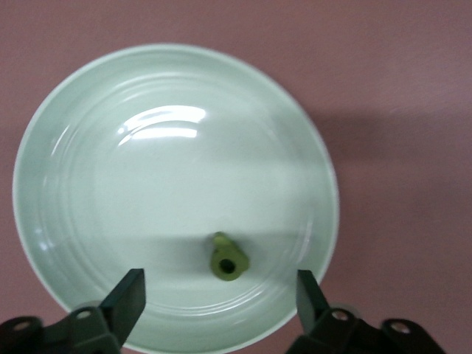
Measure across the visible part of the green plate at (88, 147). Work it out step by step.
True size ≈ 19.9 cm
Edges: (12, 199), (338, 199)
Apparent size = 338 − 12 = 326 px
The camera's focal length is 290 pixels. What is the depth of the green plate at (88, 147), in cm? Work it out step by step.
Distance = focal length × true size ÷ apparent size = 290 × 19.9 ÷ 326 = 17.7 cm
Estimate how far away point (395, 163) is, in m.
0.187
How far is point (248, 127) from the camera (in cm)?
18.1
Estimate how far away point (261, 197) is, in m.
0.192
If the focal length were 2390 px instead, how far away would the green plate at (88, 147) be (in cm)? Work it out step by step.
Distance = focal length × true size ÷ apparent size = 2390 × 19.9 ÷ 326 = 145.9 cm
